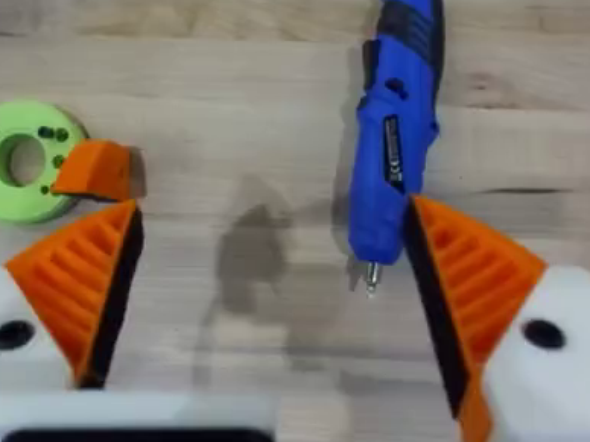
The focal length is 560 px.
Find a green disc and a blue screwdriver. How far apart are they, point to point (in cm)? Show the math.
Green disc: at (22, 122), depth ≈ 39.3 cm
Blue screwdriver: at (403, 50), depth ≈ 36.8 cm
Gap in the image plane ≈ 26.7 cm
Depth gap = 39.3 − 36.8 = 2.5 cm
Total distance = √(gap in the image plane² + depth gap²) = √(26.7² + 2.5²) = 26.8 cm
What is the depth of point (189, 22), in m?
0.415
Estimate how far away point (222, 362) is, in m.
0.391
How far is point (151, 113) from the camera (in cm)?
41.0
